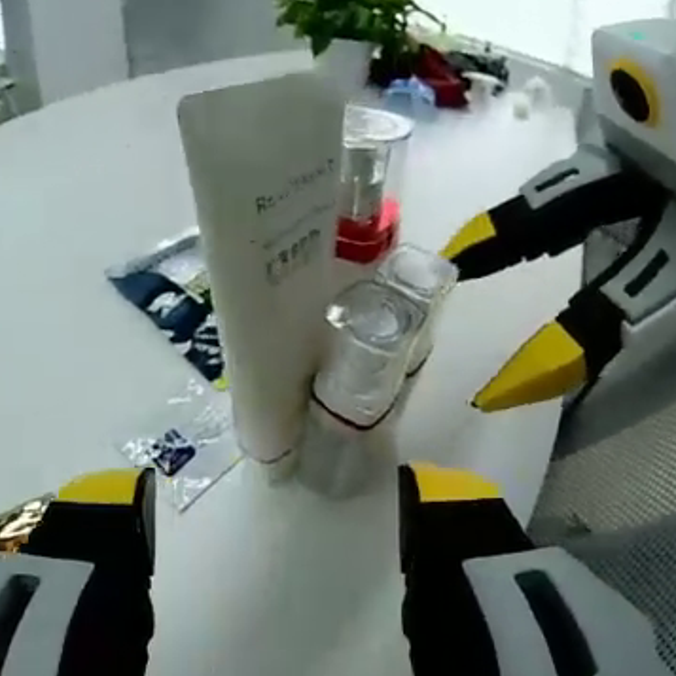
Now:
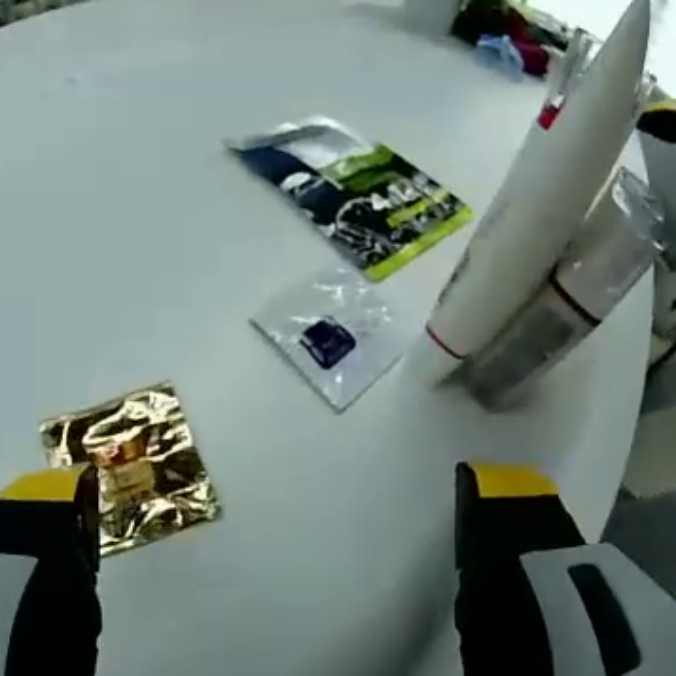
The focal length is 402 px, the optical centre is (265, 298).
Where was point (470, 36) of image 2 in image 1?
[384, 84]
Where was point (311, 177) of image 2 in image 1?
[175, 295]
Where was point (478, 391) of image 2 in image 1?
[312, 483]
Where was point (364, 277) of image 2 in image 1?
[212, 388]
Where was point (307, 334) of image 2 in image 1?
[154, 447]
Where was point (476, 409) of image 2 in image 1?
[316, 499]
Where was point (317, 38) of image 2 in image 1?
hidden
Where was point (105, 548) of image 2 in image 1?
hidden
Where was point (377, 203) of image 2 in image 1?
hidden
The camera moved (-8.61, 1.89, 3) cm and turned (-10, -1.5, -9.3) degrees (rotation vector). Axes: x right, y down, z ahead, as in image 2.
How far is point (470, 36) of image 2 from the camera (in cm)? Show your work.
In image 1: (384, 84)
Lens distortion: too large to triangulate
Depth ≈ 73.8 cm
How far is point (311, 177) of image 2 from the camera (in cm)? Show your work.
In image 1: (175, 295)
Lens distortion: small
With the camera's turn undone = (175, 295) rotated by (10, 1.5, 9.3) degrees = (192, 211)
Disparity in x = 192 − 311 = -119 px
Pixels from centre = 192 − 265 = -73 px
Depth = (focal length × move right − pixels from centre × move ahead) ÷ disparity = (402 × (-8.61) − (-73) × 3) ÷ (-119) = (-3461.22 − (-219)) ÷ (-119) = -3242.22 ÷ (-119) = 27.2 cm
